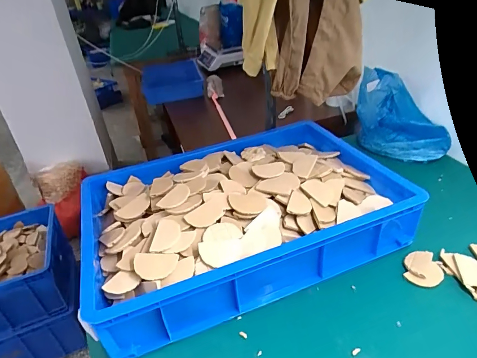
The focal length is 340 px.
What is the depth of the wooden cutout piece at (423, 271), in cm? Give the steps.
Edge pixels: (403, 273), (444, 273)
Actual span ≈ 7.6 cm
Span in pixels = 444 − 403 = 41 px
Depth = focal length × actual span / span in pixels = 340 × 7.6 / 41 = 63.0 cm
